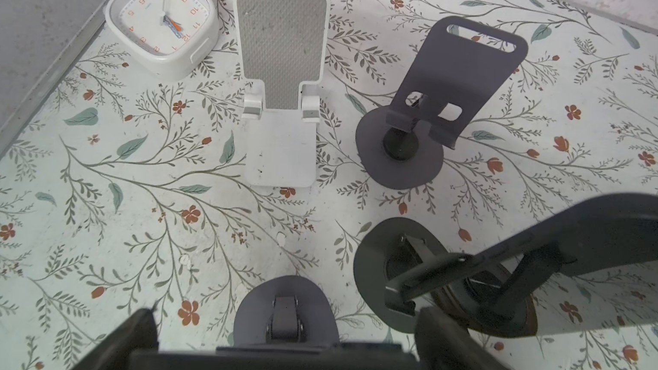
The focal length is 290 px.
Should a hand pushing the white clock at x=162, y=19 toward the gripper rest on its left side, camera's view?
yes
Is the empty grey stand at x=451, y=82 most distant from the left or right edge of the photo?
left
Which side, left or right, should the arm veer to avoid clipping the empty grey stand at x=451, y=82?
left
